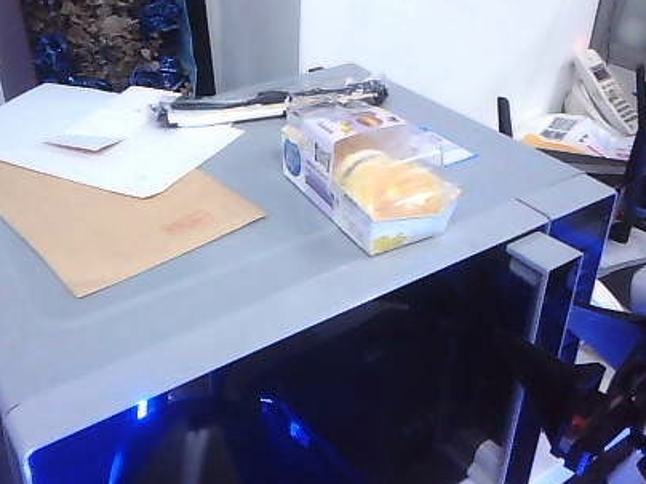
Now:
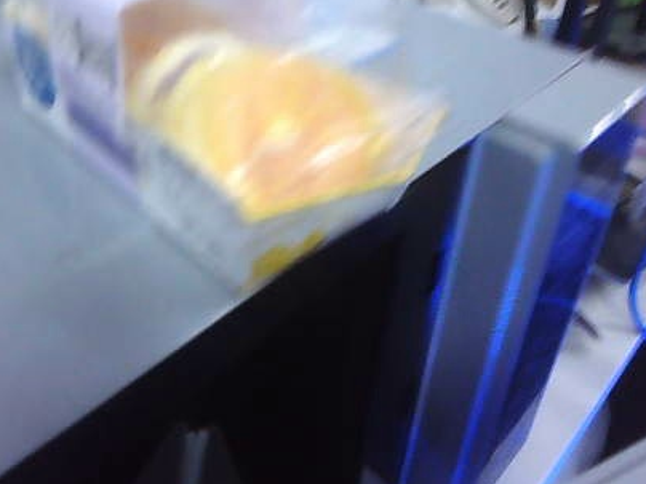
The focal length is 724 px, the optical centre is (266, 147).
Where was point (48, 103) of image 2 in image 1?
[296, 173]
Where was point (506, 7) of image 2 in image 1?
[633, 120]
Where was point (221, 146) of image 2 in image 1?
[367, 195]
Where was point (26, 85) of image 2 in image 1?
[286, 164]
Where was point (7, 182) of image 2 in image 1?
[278, 204]
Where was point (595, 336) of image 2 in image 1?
hidden
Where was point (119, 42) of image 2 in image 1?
[332, 153]
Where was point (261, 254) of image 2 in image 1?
[378, 238]
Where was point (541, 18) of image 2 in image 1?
out of view
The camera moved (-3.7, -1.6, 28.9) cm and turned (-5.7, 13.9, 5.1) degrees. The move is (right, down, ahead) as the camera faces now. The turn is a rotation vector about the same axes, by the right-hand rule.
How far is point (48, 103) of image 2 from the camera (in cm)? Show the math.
Match in image 1: (296, 173)
Lens distortion: small
Corrected for the turn = (296, 173) rotated by (5.7, -13.9, -5.1) degrees = (117, 106)
Shift in x = 117 - 48 = 69 px
Pixels from centre = 117 - 266 = -149 px
Depth = (focal length * move right - pixels from centre * move ahead) / shift = (724 * (-3.7) - (-149) * 28.9) / 69 = (-2678.8 - (-4306.1)) / 69 = 1627.3 / 69 = 23.6 cm
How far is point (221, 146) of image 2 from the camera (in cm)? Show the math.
Match in image 1: (367, 195)
Lens distortion: small
Corrected for the turn = (367, 195) rotated by (5.7, -13.9, -5.1) degrees = (191, 121)
Shift in x = 191 - 221 = -30 px
Pixels from centre = 191 - 266 = -75 px
Depth = (focal length * move right - pixels from centre * move ahead) / shift = (724 * (-3.7) - (-75) * 28.9) / (-30) = (-2678.8 - (-2167.5)) / (-30) = -511.3 / (-30) = 17.0 cm
